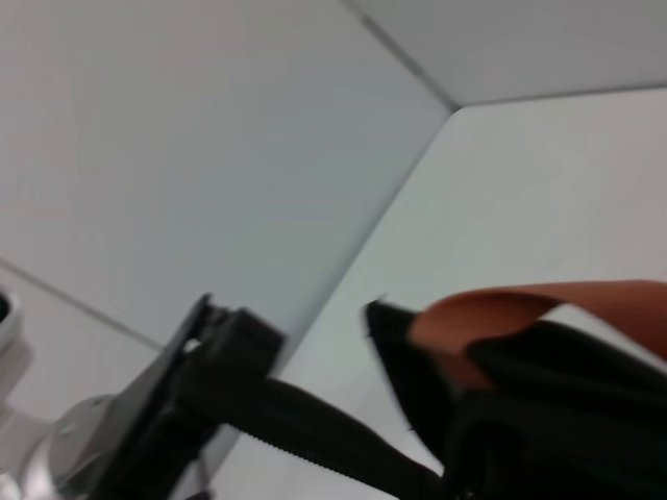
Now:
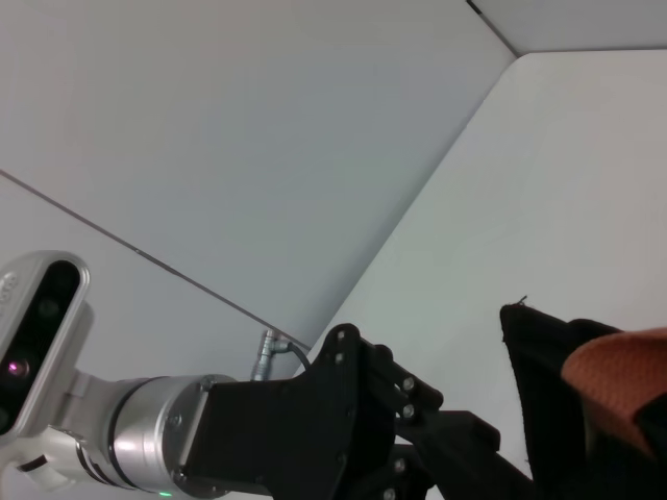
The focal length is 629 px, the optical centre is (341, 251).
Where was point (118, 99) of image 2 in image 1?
[67, 162]
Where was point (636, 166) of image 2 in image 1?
[555, 203]
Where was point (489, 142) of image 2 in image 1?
[429, 190]
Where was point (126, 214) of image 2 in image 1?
[77, 272]
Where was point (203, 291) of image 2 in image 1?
[157, 346]
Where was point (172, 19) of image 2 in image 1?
[119, 85]
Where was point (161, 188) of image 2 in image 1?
[111, 245]
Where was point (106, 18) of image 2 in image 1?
[55, 86]
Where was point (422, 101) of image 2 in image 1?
[367, 155]
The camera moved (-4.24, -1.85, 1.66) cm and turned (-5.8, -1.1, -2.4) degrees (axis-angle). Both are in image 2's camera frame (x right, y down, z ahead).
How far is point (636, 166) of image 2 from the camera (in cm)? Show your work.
In image 1: (555, 203)
Lens distortion: small
With the camera's turn undone = (555, 203) rotated by (5.8, 1.1, 2.4) degrees = (575, 147)
Disparity in x = 575 - 636 = -61 px
Pixels from centre = 575 - 341 = 234 px
Depth = (focal length * move right - pixels from centre * move ahead) / disparity = (629 * (-4.24) - 234 * 1.66) / (-61) = (-2666.96 - 388.44) / (-61) = -3055.4 / (-61) = 50.1 cm
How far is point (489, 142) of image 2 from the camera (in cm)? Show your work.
In image 1: (429, 190)
Lens distortion: small
With the camera's turn undone = (429, 190) rotated by (5.8, 1.1, 2.4) degrees = (447, 129)
Disparity in x = 447 - 489 = -42 px
Pixels from centre = 447 - 341 = 106 px
Depth = (focal length * move right - pixels from centre * move ahead) / disparity = (629 * (-4.24) - 106 * 1.66) / (-42) = (-2666.96 - 175.96) / (-42) = -2842.92 / (-42) = 67.7 cm
